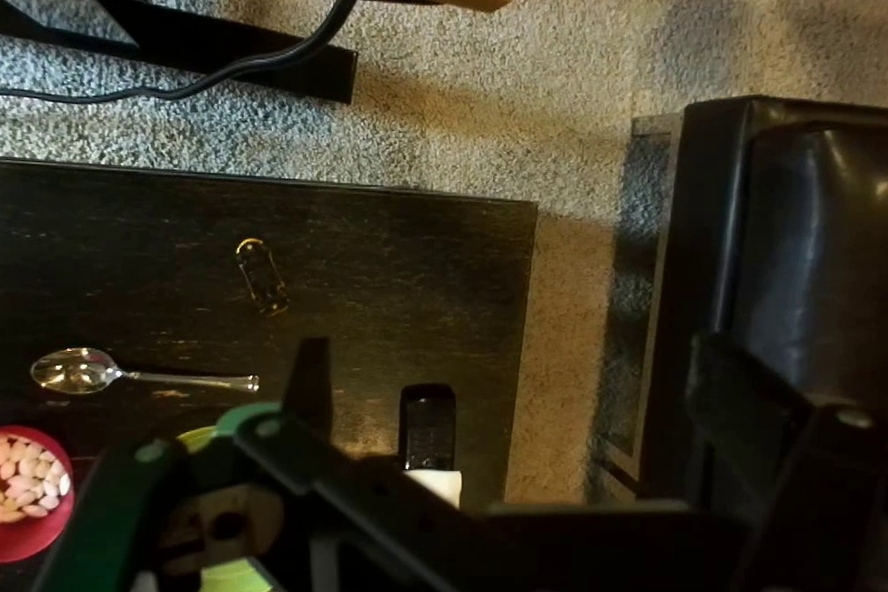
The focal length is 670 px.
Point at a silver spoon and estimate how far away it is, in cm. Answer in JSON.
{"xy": [74, 371], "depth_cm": 60.3}
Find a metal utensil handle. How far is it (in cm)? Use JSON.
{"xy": [198, 380], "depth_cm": 63.3}
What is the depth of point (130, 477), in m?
0.101
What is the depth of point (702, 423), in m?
0.154
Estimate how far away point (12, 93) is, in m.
0.930
